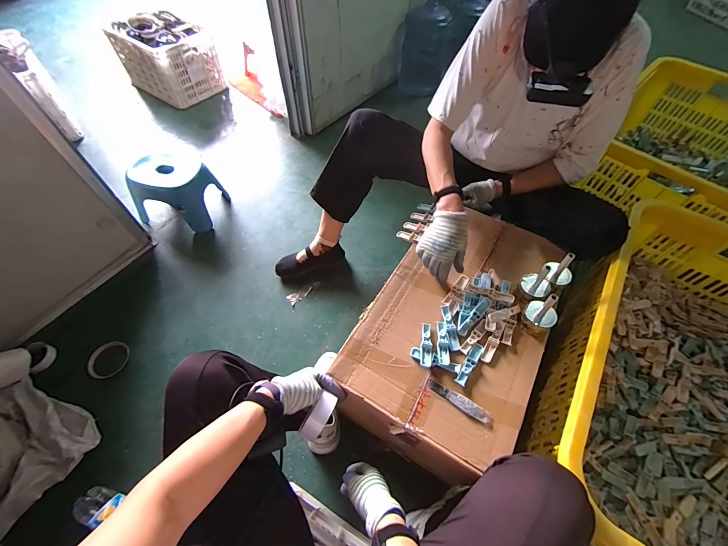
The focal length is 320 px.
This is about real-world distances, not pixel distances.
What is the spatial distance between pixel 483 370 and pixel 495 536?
263 millimetres

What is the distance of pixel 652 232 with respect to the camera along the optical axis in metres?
0.841

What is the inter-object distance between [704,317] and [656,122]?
1043mm

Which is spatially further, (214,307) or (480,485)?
(214,307)

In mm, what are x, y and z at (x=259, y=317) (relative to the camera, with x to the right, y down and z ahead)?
(-334, 144, 1010)

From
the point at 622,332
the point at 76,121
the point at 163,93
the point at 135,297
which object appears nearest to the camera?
the point at 622,332

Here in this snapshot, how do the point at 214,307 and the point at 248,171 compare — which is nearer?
the point at 214,307

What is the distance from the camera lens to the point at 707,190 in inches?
35.03

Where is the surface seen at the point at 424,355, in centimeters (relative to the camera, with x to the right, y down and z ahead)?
(12.0, 16.2, 62.3)

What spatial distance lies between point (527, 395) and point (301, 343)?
63.4 cm

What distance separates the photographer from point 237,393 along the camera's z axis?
1.711ft

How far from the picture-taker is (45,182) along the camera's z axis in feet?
2.285

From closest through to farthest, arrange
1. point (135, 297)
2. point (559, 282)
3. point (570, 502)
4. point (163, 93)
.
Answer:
point (570, 502)
point (559, 282)
point (135, 297)
point (163, 93)

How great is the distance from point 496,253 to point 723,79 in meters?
1.390

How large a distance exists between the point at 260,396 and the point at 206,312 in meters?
0.605

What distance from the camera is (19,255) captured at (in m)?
0.763

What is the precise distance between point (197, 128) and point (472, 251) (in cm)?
130.1

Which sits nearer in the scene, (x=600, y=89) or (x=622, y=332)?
(x=600, y=89)

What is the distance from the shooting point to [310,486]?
804 millimetres

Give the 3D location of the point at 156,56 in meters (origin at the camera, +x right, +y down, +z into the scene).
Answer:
(-0.811, -0.843, 1.230)

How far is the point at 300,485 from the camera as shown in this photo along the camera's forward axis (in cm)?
80.4

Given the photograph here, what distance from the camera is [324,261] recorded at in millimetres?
1081

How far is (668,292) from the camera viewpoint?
0.851 m
